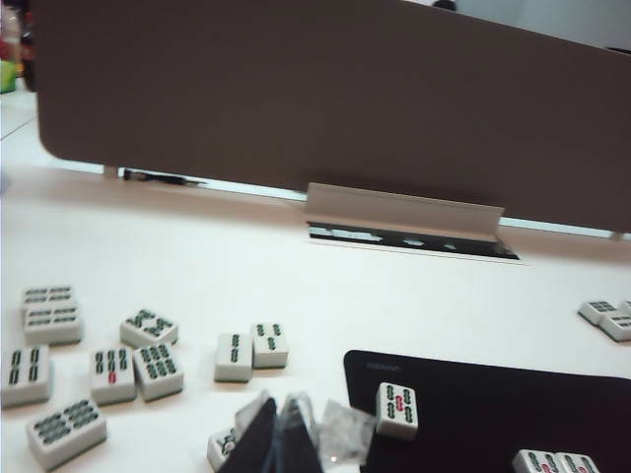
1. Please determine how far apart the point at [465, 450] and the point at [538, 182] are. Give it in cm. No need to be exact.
60 cm
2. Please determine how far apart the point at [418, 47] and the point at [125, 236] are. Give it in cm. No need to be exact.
50 cm
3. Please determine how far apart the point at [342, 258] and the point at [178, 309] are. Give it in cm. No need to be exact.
25 cm
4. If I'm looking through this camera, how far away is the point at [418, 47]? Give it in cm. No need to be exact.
68 cm
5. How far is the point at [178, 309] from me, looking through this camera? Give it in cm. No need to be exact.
48 cm
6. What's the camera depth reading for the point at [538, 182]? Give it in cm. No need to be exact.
84 cm
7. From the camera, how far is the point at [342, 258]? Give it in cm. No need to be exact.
65 cm
